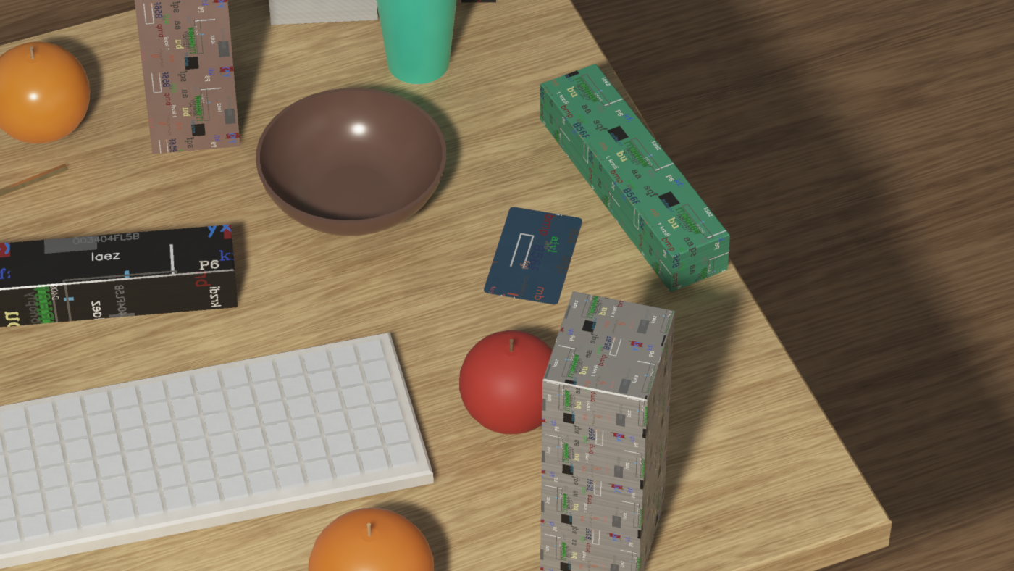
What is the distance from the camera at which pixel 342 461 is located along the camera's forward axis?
2.140 metres

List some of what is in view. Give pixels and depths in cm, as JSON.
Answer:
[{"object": "card", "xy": [533, 255], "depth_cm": 228.8}, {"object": "bowl", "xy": [351, 160], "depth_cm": 234.7}]

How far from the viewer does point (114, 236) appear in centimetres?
224.7

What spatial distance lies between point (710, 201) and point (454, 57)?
863 millimetres

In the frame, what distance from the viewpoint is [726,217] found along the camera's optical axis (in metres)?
3.234

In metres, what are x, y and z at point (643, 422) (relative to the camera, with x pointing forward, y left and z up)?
(1.960, -0.083, -0.083)

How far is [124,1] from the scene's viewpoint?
3.450 metres

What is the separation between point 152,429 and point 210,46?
297mm

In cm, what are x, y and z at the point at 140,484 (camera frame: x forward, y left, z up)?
(212.7, 24.3, -13.2)

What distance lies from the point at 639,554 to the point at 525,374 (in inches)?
6.07

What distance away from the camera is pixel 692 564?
6.899 ft

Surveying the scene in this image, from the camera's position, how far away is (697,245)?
2244 mm

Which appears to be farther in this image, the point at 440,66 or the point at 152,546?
the point at 440,66

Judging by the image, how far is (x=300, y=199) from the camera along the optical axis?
231.9 cm

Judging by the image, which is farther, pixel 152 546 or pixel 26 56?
pixel 26 56

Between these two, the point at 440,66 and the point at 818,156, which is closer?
the point at 440,66

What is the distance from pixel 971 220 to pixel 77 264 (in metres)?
1.263

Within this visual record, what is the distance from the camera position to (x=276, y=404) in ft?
7.130
